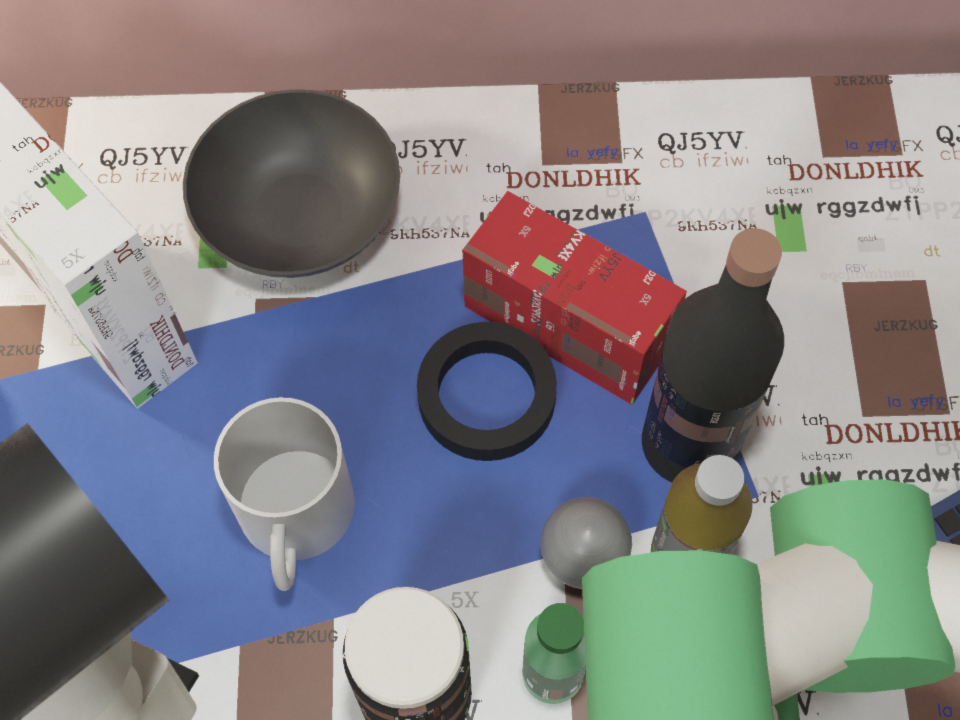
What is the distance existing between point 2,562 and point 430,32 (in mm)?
998

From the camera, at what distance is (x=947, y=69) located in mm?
1482

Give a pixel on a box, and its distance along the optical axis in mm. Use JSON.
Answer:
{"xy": [85, 260], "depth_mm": 924}

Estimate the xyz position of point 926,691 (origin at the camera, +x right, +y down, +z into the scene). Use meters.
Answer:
(0.321, 0.238, 1.008)

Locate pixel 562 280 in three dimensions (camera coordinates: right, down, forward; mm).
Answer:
(61, -59, 1044)

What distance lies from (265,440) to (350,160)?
27.0 cm

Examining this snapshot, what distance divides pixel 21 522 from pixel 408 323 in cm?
65.0

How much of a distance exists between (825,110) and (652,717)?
74.6 cm

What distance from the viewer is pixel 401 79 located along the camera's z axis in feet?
4.830

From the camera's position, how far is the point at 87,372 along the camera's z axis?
1120 millimetres

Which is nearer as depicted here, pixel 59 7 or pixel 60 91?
pixel 59 7

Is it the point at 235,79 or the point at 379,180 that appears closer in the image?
the point at 379,180

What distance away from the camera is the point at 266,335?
3.716 ft

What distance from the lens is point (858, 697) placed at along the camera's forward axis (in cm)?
100.7

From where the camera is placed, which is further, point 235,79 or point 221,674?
point 235,79

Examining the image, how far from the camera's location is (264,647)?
102.6cm

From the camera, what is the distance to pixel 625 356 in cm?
103.9

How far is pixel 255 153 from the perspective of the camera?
1188mm

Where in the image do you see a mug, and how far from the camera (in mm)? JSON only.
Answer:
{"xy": [285, 476], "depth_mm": 1077}
